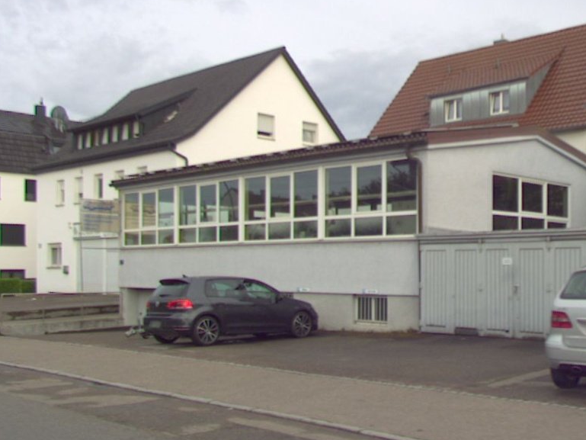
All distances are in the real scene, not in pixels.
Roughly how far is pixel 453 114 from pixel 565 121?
6.20 meters

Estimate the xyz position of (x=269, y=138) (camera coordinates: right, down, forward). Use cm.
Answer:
(-102, -389, 3879)

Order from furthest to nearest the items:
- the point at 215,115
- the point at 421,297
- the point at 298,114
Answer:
1. the point at 298,114
2. the point at 215,115
3. the point at 421,297

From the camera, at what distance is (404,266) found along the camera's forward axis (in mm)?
17441

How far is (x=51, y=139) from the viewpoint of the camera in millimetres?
54860

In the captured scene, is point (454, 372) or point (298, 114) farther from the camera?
point (298, 114)

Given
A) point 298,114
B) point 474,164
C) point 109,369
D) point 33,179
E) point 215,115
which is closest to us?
point 109,369

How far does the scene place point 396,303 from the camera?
1765 cm

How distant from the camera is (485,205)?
1846 centimetres

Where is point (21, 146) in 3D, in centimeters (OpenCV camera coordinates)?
(-1690, -445, 5265)

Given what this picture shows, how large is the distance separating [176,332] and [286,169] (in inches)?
245

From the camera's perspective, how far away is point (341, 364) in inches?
510

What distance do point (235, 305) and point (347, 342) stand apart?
105 inches

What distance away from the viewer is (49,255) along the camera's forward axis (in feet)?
147

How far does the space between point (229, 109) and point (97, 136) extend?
32.4 ft

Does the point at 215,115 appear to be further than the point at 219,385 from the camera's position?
Yes

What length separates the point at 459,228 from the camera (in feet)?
58.1

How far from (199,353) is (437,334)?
502 cm

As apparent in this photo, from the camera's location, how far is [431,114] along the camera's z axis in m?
33.3

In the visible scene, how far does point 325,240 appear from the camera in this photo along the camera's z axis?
19658 millimetres

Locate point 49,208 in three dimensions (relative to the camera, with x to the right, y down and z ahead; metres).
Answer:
(-12.98, -0.52, 44.66)

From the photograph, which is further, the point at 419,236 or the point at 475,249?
the point at 419,236

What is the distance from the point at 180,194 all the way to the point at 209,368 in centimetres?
1257
